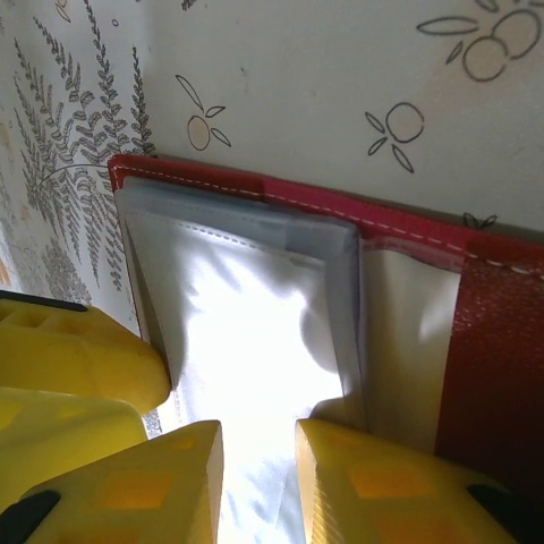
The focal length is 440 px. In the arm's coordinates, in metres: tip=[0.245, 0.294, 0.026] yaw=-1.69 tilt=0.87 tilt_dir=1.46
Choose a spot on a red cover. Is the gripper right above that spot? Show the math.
Red cover: at (525, 364)
Where the gripper would land: (289, 422)
Error right in the picture ≈ 0.039 m
Error up in the picture ≈ 0.035 m
Picture right, in the arm's axes = (cos(yaw), sin(yaw)) = (cos(-1.69), sin(-1.69)) = (-0.119, -0.993)
Picture up, in the arm's axes = (-sin(yaw), cos(yaw)) = (0.993, -0.119)
Move = error right × picture right + error up × picture up = 0.039 × (-0.119, -0.993) + 0.035 × (0.993, -0.119) = (0.030, -0.043) m
New position = tip + move = (0.245, 0.294) + (0.030, -0.043) = (0.275, 0.251) m
Distance to move = √(0.030² + (-0.043)²) = 0.052 m
Lined up (within 0.02 m)? 0.052 ≥ 0.02, so no
